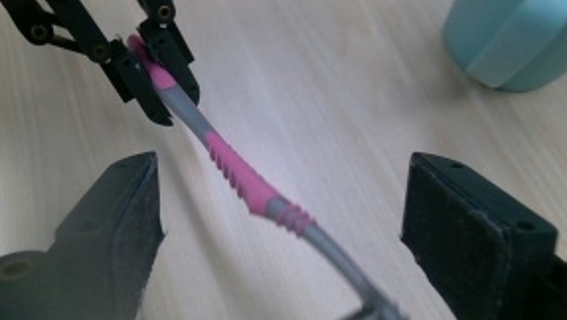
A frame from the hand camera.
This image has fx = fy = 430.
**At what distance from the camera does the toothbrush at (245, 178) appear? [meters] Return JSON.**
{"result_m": 0.140}

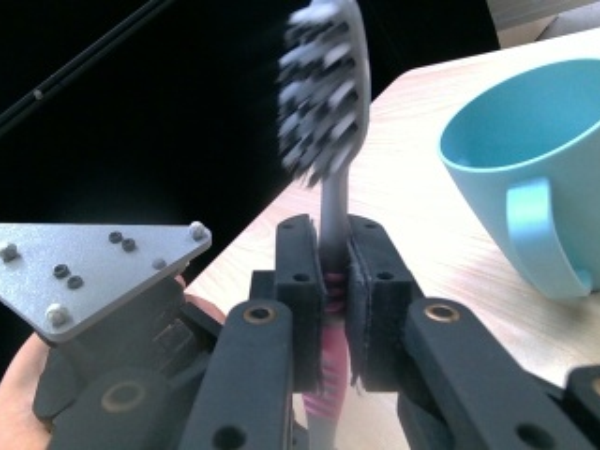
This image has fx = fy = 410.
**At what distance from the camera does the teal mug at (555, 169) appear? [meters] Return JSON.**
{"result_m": 0.171}

